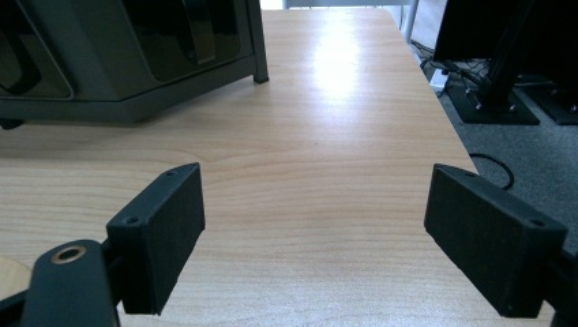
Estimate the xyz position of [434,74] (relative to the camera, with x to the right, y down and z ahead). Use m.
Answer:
(0.744, -0.459, 1.511)

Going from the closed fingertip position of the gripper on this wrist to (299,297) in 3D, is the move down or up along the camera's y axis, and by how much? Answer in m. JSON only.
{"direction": "down", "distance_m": 0.060}

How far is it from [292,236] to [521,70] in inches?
61.47

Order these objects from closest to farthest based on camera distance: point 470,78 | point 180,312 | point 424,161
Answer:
point 180,312 < point 424,161 < point 470,78

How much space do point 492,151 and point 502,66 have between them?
375 millimetres

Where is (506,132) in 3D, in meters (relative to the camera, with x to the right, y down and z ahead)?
(0.905, -0.129, 1.225)

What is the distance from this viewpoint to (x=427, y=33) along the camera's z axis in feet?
6.48

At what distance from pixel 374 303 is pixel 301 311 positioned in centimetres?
3.5

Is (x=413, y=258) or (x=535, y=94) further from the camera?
(x=535, y=94)

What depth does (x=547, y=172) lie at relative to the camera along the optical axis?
1.04 metres

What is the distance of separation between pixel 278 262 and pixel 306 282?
1.9 centimetres

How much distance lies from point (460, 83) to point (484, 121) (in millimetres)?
328

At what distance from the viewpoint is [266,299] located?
147 millimetres

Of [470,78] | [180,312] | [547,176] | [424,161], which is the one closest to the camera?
[180,312]

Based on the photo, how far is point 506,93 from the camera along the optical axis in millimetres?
1284

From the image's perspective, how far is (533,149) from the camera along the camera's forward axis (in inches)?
44.89

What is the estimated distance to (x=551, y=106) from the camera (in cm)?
131.9

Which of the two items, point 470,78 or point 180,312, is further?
point 470,78

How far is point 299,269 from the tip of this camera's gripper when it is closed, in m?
0.07

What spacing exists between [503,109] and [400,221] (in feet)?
4.79

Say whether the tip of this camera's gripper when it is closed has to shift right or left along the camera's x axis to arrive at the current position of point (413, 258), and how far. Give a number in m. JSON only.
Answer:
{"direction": "right", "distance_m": 0.058}

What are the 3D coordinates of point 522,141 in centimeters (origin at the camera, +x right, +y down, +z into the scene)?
(93.8, -9.2, 118.0)

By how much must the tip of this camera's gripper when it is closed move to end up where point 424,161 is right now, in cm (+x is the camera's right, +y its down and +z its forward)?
(8.8, -0.8, 9.9)

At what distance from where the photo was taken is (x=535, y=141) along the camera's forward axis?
3.860 feet

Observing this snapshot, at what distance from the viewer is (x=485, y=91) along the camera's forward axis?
51.66 inches

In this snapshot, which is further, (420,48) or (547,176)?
(420,48)

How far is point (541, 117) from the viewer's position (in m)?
1.29
